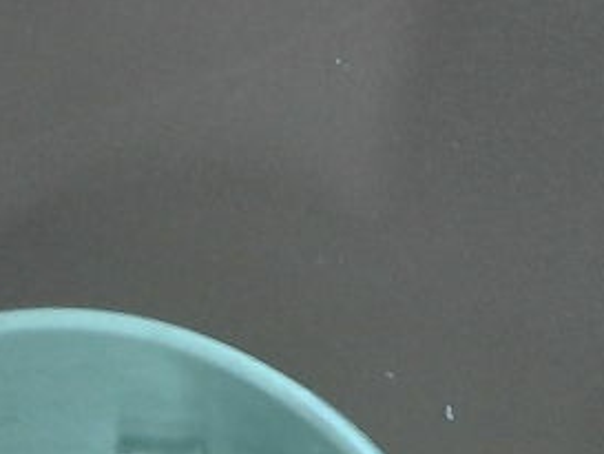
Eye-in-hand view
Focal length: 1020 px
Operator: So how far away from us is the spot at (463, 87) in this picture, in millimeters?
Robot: Estimated at 200 millimeters.
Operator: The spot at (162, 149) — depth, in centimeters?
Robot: Depth: 21.3 centimeters.
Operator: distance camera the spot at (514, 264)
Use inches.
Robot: Maybe 7.7 inches.
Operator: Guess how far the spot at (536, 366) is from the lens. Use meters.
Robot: Around 0.195 meters.
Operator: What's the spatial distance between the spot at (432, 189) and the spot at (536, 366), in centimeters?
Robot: Around 4.0 centimeters.
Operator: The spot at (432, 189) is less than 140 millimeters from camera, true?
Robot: No.
